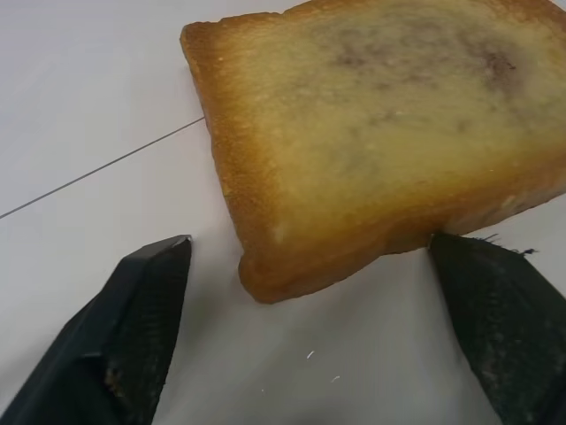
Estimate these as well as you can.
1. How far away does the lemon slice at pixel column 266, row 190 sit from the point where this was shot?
This image doesn't seem to have a lemon slice in it.
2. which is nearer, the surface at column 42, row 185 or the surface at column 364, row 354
The surface at column 364, row 354
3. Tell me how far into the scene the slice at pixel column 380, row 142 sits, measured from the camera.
9.2 cm
